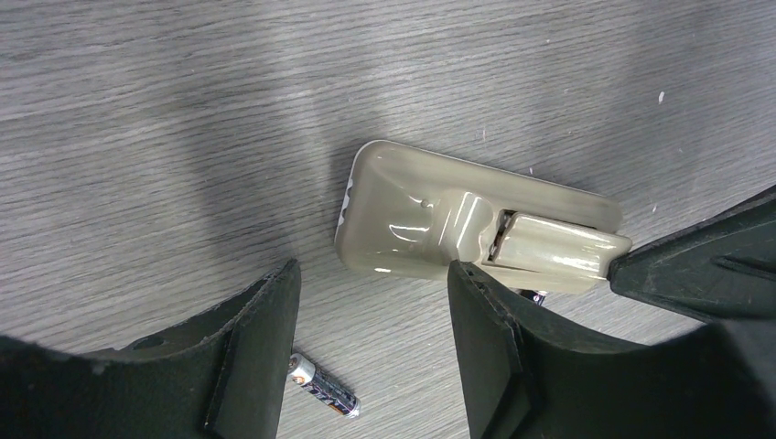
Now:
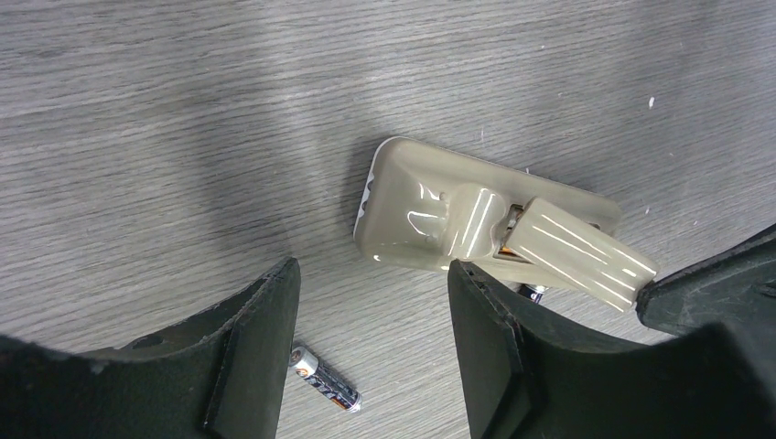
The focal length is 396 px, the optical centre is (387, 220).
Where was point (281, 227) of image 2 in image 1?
[274, 233]
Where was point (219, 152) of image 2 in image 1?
[207, 157]
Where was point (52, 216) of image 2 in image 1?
[34, 227]
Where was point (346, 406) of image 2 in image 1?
[344, 412]
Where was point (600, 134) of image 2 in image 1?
[607, 131]
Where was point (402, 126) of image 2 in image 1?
[399, 127]
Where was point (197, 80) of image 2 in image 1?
[182, 83]
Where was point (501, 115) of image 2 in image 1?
[504, 113]
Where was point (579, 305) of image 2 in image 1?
[583, 306]
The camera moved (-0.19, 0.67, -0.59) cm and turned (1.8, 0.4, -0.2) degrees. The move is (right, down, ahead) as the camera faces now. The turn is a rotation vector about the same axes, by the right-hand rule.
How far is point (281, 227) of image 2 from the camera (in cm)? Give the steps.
In image 1: (274, 233)
Lens distortion: small
Without the rotation = (274, 233) rotated by (-1.8, -0.4, 0.2) degrees = (271, 245)
Shift in y = 245 - 227 = 18 px
Pixels from centre = 245 - 220 = 25 px
Depth = (focal length * move down - pixels from centre * move ahead) / shift = (396 * 0.67 - 25 * (-0.59)) / 18 = (265.32 - (-14.75)) / 18 = 280.07 / 18 = 15.6 cm
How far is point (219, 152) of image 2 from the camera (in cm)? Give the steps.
In image 1: (207, 157)
Lens distortion: small
Without the rotation = (207, 157) rotated by (-1.8, -0.4, 0.2) degrees = (205, 169)
Shift in y = 169 - 152 = 17 px
Pixels from centre = 169 - 220 = -51 px
Depth = (focal length * move down - pixels from centre * move ahead) / shift = (396 * 0.67 - (-51) * (-0.59)) / 17 = (265.32 - 30.09) / 17 = 235.23 / 17 = 13.8 cm
